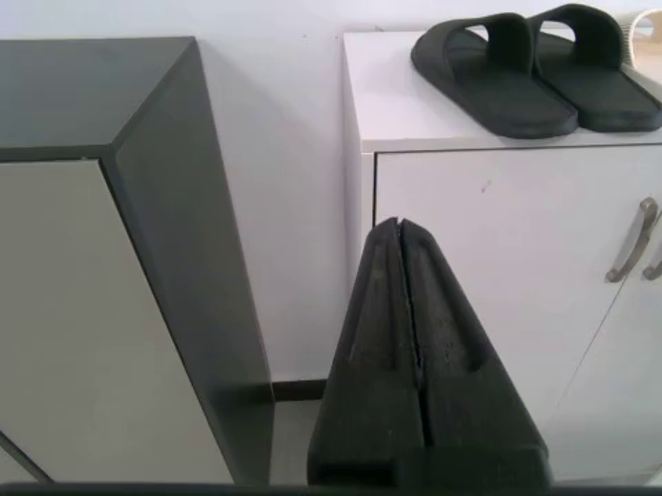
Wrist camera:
depth order the surface at (275,79) vs the surface at (3,307) - farther - the surface at (275,79)
the surface at (43,453) depth value - 50.8 centimeters
the surface at (224,39) or the surface at (311,228) farther away - the surface at (311,228)
farther from camera (the surface at (21,314) vs the surface at (3,448)) - the surface at (3,448)
